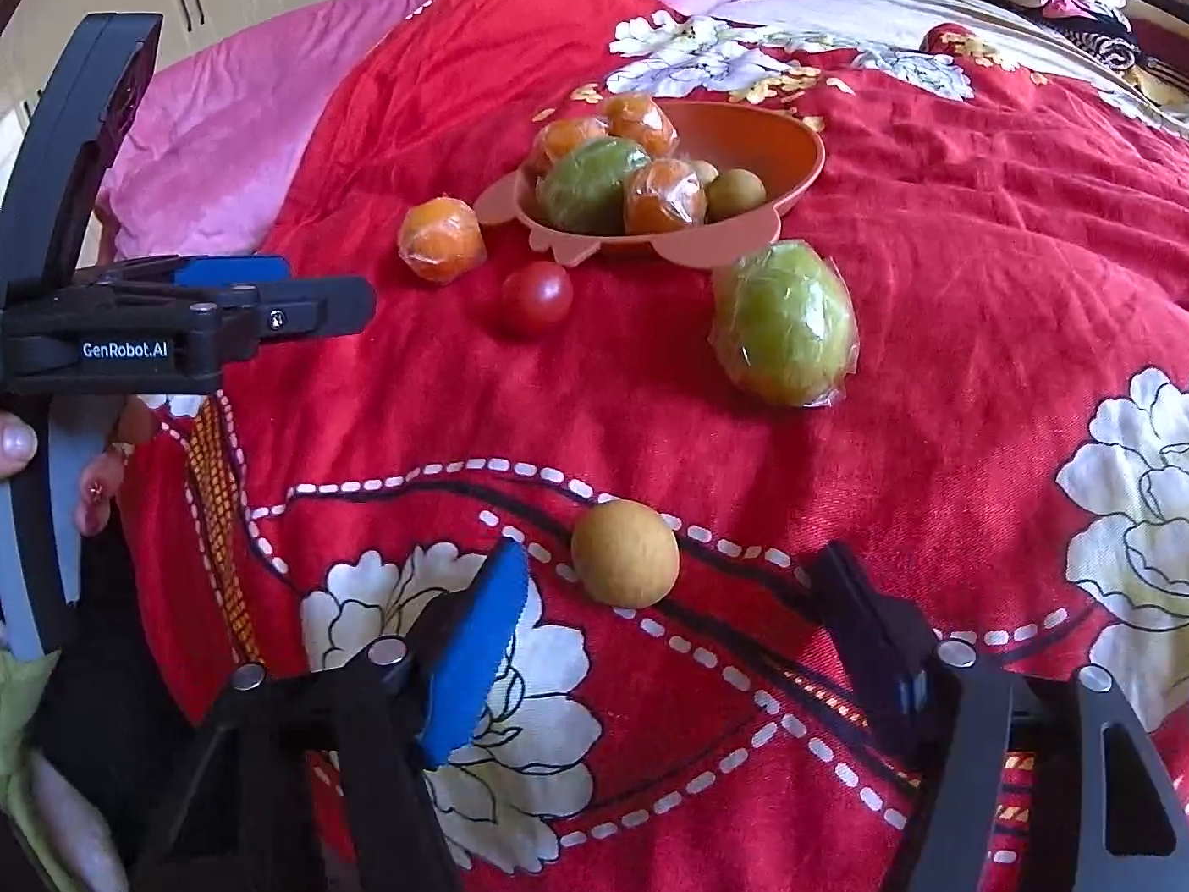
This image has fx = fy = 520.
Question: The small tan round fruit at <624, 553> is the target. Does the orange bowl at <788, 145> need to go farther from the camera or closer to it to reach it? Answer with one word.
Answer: closer

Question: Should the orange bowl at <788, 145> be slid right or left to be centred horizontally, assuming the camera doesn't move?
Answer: left

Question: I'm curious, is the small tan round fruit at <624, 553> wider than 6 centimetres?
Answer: no

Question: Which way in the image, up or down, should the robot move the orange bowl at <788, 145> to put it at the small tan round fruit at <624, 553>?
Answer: down

